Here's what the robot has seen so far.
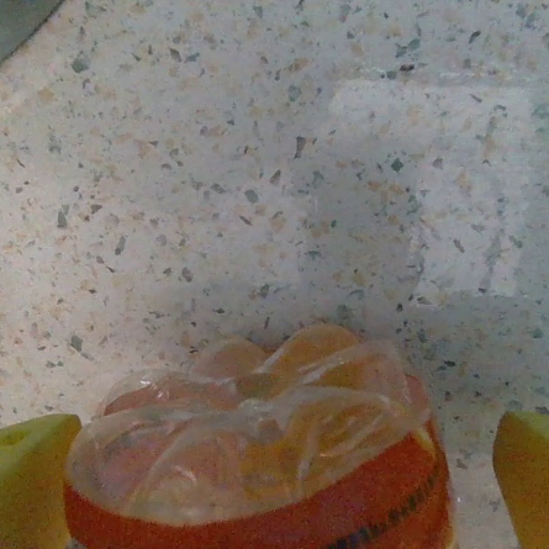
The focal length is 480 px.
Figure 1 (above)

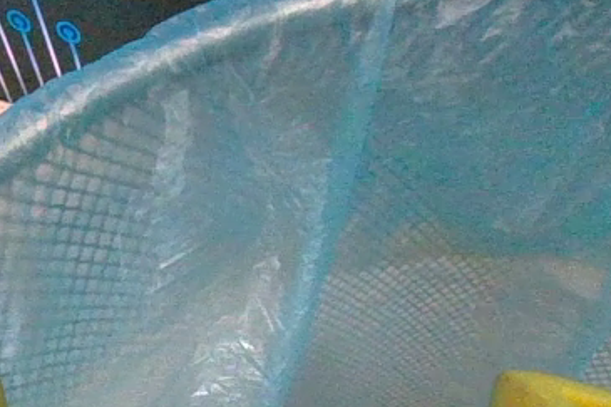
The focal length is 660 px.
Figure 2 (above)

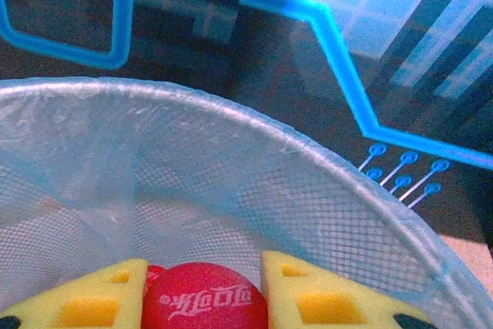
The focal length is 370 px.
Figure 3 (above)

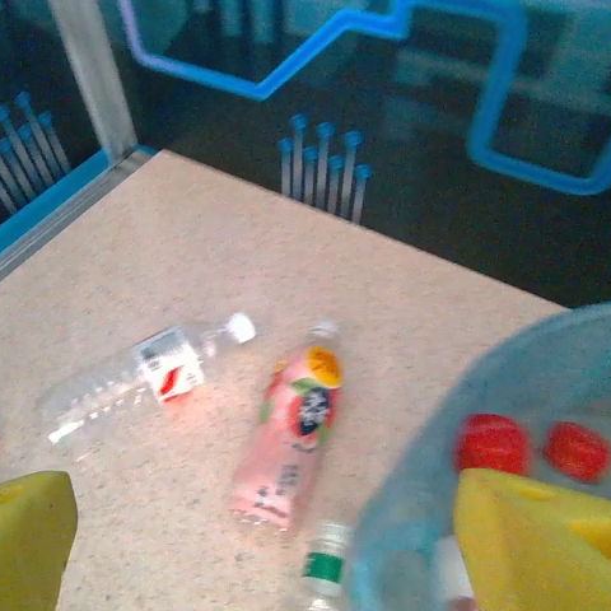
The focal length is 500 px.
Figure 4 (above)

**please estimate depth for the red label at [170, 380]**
~49 cm

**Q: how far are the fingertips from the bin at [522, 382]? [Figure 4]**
~20 cm

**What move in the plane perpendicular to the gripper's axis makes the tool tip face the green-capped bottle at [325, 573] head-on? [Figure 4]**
Right 5 cm, then down 28 cm

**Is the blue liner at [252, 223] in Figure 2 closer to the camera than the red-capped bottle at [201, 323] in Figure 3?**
Nope

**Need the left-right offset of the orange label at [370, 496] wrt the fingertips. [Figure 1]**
Right 1 cm

